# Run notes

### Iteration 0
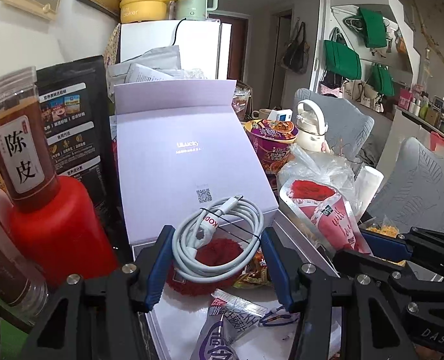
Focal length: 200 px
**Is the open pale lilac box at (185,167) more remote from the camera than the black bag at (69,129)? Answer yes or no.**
yes

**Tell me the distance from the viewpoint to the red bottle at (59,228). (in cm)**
12.0 cm

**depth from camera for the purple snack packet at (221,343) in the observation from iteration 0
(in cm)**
13.7 cm


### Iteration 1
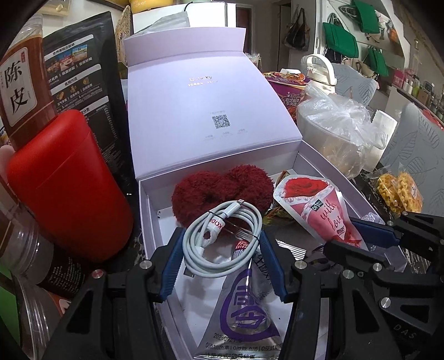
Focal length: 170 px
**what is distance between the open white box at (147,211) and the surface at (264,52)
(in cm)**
347.4 cm

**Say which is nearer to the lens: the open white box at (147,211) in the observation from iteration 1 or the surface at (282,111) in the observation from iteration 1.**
the open white box at (147,211) in the observation from iteration 1

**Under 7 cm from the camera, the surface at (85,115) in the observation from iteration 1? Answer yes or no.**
no


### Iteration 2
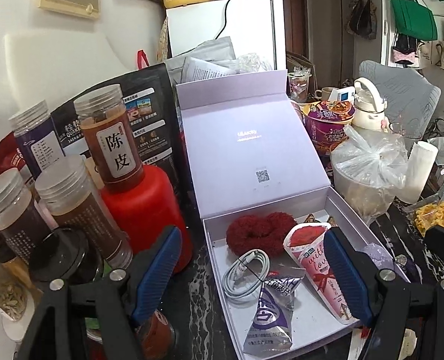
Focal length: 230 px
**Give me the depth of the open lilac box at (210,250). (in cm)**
30.5 cm

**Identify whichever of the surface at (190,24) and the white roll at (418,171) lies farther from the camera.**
the surface at (190,24)

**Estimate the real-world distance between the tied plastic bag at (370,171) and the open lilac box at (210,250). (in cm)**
27.9 cm

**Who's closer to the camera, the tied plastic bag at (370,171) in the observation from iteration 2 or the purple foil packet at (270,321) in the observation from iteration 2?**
the purple foil packet

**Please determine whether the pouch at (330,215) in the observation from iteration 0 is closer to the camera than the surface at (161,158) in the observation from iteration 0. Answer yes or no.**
yes

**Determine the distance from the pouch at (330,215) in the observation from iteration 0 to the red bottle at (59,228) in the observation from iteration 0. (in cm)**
21.3 cm

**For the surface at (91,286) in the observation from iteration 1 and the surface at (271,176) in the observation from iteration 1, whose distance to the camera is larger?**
the surface at (271,176) in the observation from iteration 1

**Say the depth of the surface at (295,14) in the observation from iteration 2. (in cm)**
290.0 cm

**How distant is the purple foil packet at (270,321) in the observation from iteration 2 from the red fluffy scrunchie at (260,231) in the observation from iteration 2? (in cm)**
12.9 cm

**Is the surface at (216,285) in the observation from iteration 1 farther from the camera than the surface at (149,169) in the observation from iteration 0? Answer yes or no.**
no

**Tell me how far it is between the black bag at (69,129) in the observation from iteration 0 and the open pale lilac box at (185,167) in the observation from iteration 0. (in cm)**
17.4 cm

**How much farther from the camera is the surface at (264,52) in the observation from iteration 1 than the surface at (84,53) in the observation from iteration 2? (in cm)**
196.0 cm

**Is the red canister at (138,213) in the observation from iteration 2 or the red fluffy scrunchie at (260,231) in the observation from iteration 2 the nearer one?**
the red canister

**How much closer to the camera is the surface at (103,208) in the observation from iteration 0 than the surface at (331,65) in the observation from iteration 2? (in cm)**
247.3 cm

